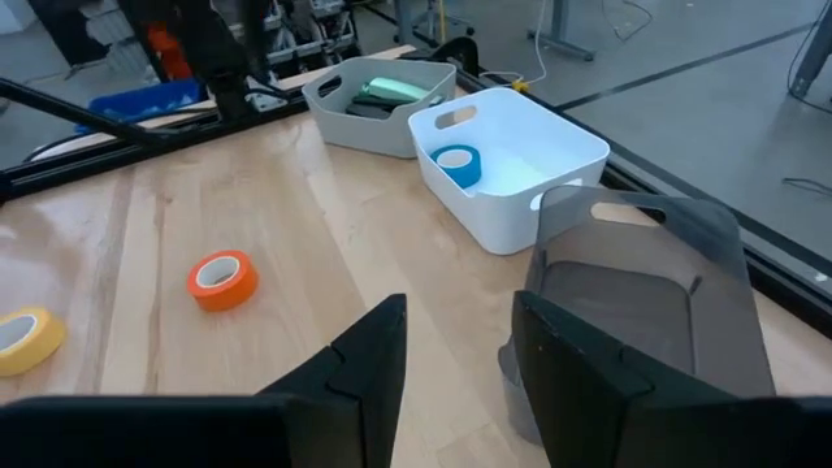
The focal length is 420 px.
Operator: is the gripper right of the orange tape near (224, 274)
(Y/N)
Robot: Y
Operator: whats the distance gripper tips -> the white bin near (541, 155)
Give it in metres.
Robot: 0.426 m
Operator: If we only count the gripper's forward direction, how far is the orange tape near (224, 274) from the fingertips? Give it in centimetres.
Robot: 29.6 cm
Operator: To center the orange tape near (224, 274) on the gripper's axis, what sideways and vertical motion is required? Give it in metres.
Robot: left 0.211 m and down 0.135 m
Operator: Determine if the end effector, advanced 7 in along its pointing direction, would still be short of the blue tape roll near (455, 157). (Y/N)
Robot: Y
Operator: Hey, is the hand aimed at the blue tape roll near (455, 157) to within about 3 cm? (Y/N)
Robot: N
